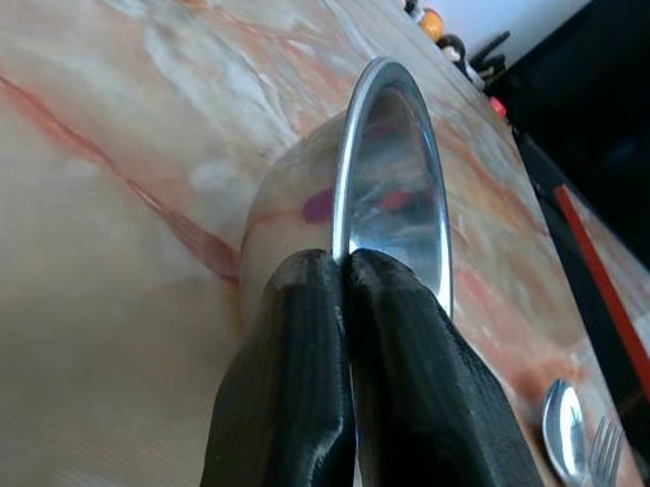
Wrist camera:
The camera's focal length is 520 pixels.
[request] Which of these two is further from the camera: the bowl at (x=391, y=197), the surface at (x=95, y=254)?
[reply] The bowl at (x=391, y=197).
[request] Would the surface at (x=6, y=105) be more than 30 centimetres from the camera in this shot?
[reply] No.
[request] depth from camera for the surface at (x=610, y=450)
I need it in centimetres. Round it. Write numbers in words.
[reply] Thirty-four centimetres.
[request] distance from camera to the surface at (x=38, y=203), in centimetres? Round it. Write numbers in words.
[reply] Fifteen centimetres.
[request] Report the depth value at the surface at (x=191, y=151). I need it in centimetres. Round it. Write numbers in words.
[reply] Twenty-one centimetres.
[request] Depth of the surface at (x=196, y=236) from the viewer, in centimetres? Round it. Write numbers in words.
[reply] Eighteen centimetres.
